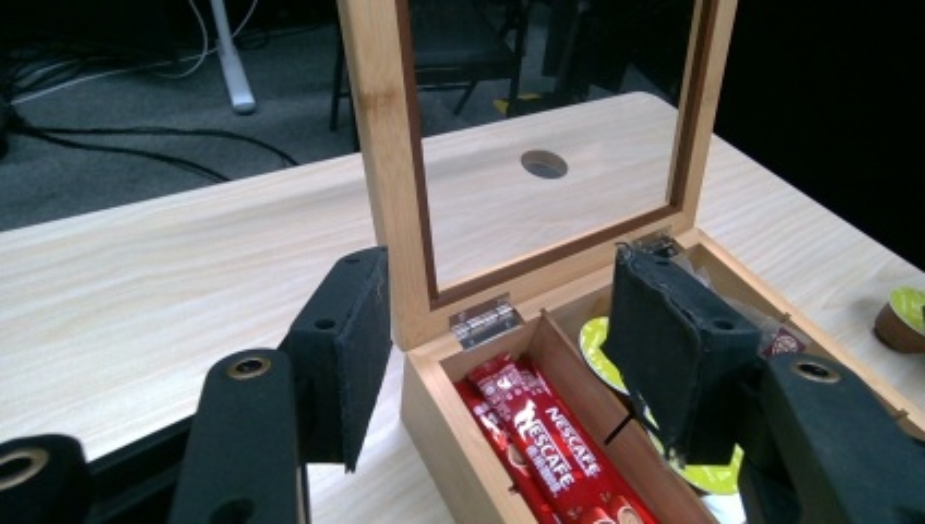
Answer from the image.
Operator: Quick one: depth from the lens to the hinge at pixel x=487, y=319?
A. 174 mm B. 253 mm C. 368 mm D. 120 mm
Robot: B. 253 mm
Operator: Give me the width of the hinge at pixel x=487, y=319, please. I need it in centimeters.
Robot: 1.8 cm
